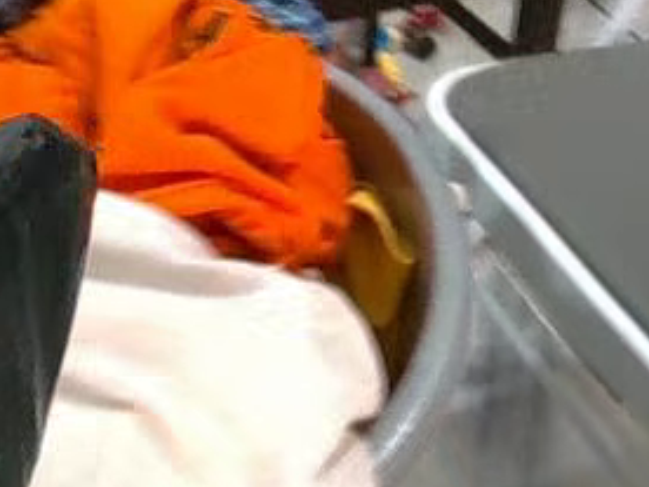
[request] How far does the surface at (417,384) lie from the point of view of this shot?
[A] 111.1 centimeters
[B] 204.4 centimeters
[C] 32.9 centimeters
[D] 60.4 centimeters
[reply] C
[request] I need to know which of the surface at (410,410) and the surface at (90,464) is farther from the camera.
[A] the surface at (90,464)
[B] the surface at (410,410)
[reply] B
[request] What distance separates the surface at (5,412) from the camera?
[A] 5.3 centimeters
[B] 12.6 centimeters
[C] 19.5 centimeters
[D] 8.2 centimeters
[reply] D
